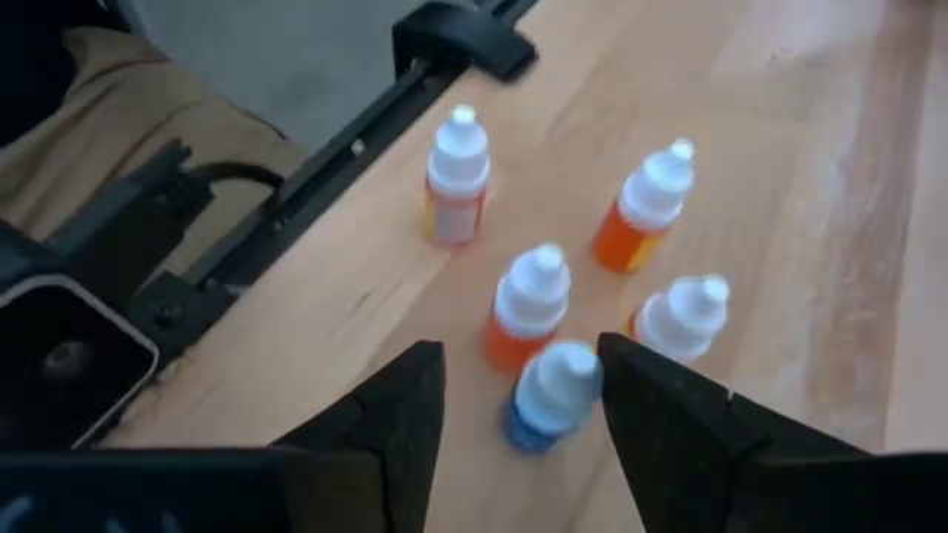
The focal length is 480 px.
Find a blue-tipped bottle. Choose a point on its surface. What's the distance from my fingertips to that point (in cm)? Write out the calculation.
Where the fingertips would meet: pixel (523, 350), depth ≈ 10.9 cm
Blue-tipped bottle: pixel (557, 391), depth ≈ 9.8 cm
Forward = object depth − fingertip depth = 9.8 − 10.9 = -1.1 cm
Right of the fingertips ≈ 0.6 cm
Down from the fingertips ≈ 0.7 cm
Distance = √(forward² + right² + down²) = √((-1.1)² + 0.6² + 0.7²) = 1.4 cm
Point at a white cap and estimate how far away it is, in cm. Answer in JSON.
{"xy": [683, 317], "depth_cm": 10.9}
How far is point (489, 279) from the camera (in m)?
0.15
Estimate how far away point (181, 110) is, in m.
0.48
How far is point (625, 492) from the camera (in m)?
0.13
